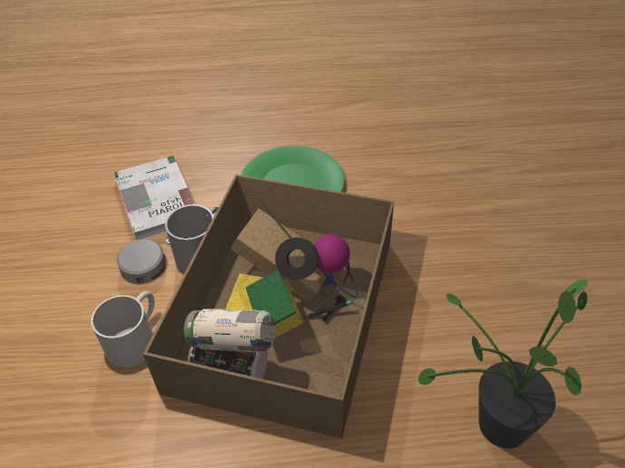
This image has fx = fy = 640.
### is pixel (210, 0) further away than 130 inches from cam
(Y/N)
N

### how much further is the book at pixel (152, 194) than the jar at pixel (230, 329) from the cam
Depth difference is 15 inches.

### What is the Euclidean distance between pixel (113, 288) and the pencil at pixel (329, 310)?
Estimated: 16 inches.

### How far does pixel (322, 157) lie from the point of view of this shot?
55 inches or so.

